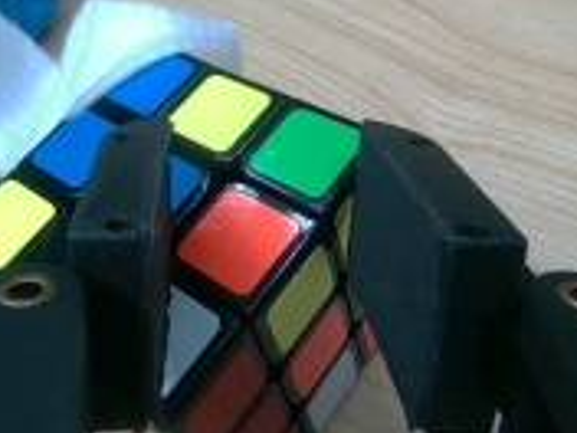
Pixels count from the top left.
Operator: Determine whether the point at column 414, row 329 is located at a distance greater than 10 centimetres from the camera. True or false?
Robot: False.
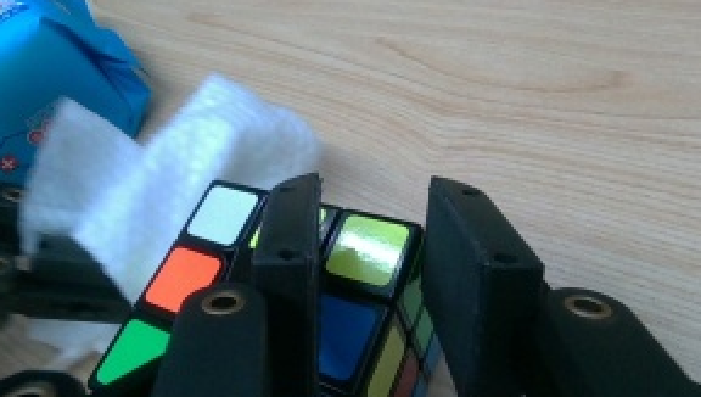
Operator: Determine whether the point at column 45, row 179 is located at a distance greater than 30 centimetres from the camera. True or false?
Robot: False.
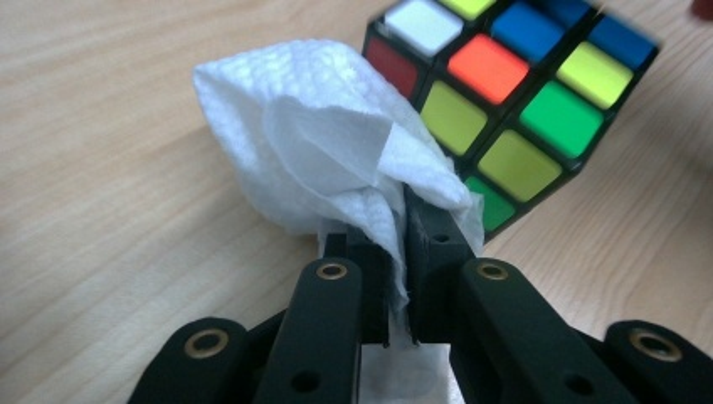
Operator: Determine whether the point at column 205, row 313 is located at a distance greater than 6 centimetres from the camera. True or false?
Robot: True.
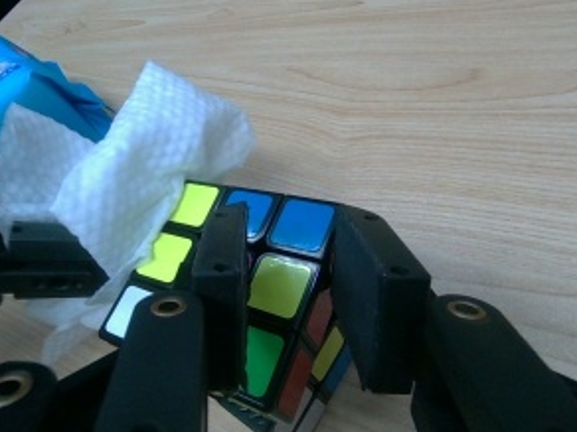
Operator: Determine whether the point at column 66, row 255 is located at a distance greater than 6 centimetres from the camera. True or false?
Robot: True.
